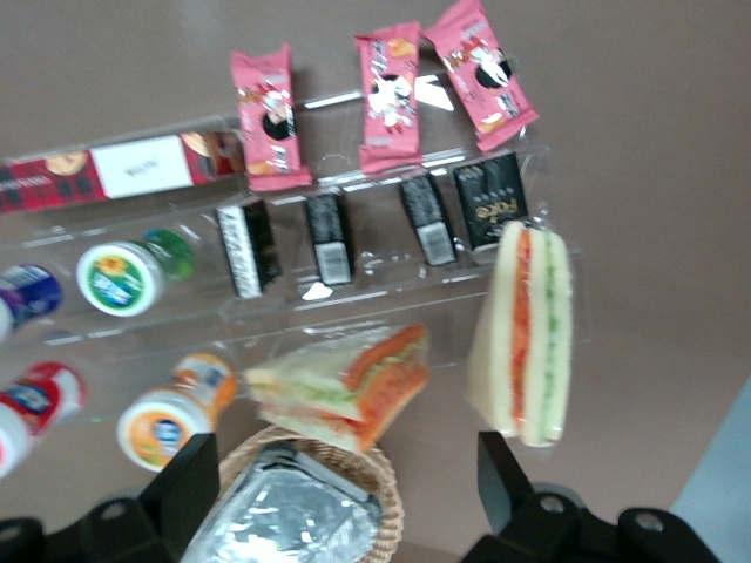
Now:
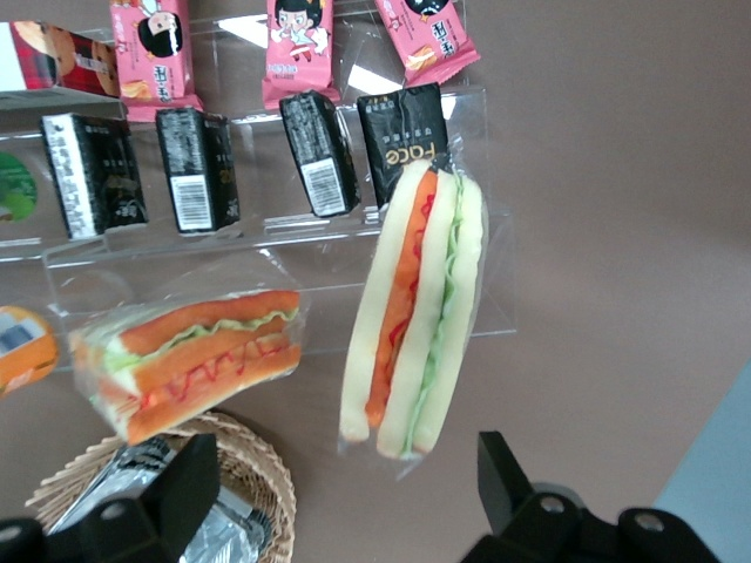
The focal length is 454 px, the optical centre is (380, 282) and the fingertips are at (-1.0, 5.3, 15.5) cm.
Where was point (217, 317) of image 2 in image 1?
[382, 355]
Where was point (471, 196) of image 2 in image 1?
[557, 247]
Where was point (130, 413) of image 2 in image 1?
[351, 432]
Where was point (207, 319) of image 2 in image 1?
[377, 358]
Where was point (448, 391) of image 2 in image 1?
[564, 397]
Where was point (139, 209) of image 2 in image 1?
[278, 266]
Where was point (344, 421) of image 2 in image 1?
[499, 425]
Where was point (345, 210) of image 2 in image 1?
[453, 259]
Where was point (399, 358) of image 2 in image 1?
[526, 377]
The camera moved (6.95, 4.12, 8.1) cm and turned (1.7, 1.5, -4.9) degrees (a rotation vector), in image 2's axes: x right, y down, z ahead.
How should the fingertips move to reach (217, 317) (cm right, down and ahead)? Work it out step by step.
Match in image 1: (382, 355)
Lens distortion: small
Without the rotation = (382, 355) rotated by (-1.7, -1.5, 4.9) degrees = (363, 368)
Disparity in x = 363 - 217 = 146 px
Pixels from centre = 363 - 380 = -17 px
Depth = (focal length * move right - pixels from centre * move ahead) / disparity = (454 * 6.95 - (-17) * 8.1) / 146 = (3155.3 - (-137.7)) / 146 = 3293 / 146 = 22.6 cm
Right of the camera = (x - centre x) * depth / focal length = (217 - 380) * 22.6 / 454 = -8.1 cm
Down from the camera = (y - centre y) * depth / focal length = (317 - 282) * 22.6 / 454 = 1.7 cm
From the fingertips = (right, down, depth) - fingertips = (-8.1, 1.7, 22.6) - (-1.0, 5.3, 15.5) = (-7.1, -3.6, 7.1) cm
Is that point where the fingertips would close? no
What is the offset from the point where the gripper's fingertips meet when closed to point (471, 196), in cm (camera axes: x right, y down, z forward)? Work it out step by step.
Match in image 1: (557, 247)
Lens distortion: small
Without the rotation = (557, 247) rotated by (-1.7, -1.5, 4.9) degrees = (545, 275)
Disparity in y = 275 - 196 = 79 px
Pixels from centre = 275 - 282 = -7 px
Depth = (focal length * move down - pixels from centre * move ahead) / disparity = (454 * 4.12 - (-7) * 8.1) / 79 = (1870.48 - (-56.7)) / 79 = 1927.18 / 79 = 24.4 cm
Right of the camera = (x - centre x) * depth / focal length = (471 - 380) * 24.4 / 454 = 4.9 cm
Down from the camera = (y - centre y) * depth / focal length = (196 - 282) * 24.4 / 454 = -4.6 cm
From the fingertips = (right, down, depth) - fingertips = (4.9, -4.6, 24.4) - (-1.0, 5.3, 15.5) = (5.9, -9.9, 8.9) cm
Is that point where the fingertips would close? no
